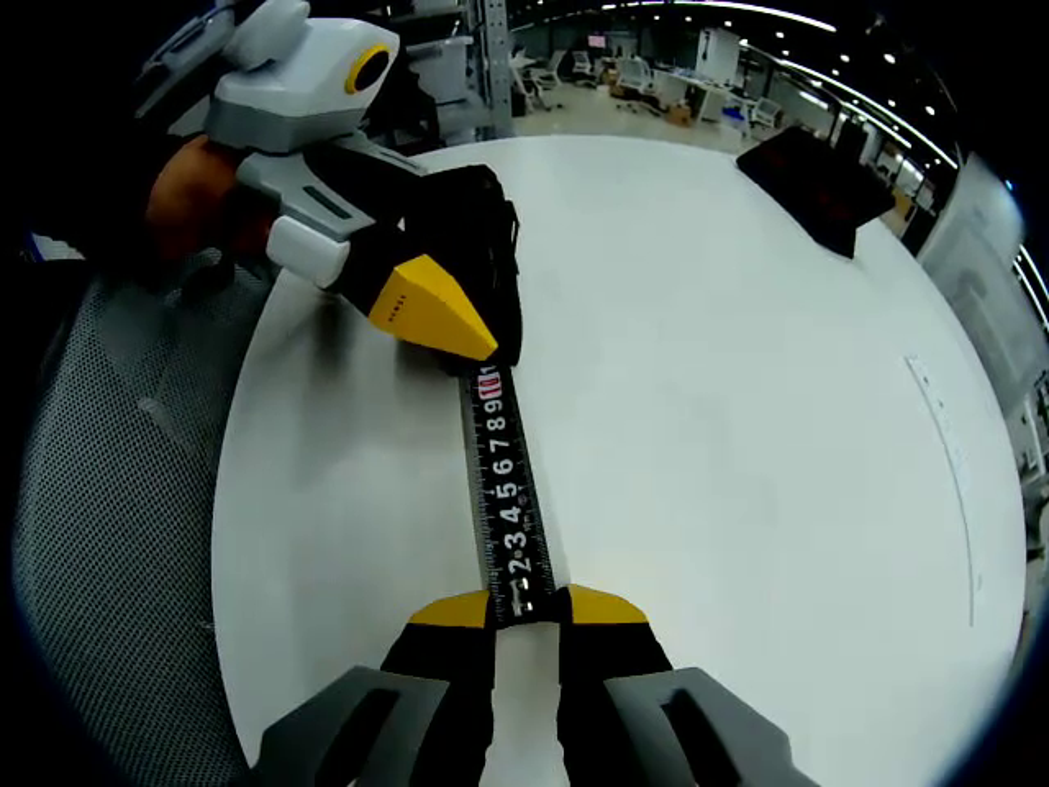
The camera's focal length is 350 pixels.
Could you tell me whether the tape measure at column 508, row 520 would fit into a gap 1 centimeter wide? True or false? False.
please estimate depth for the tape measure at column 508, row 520 I'd say 4.6 inches.
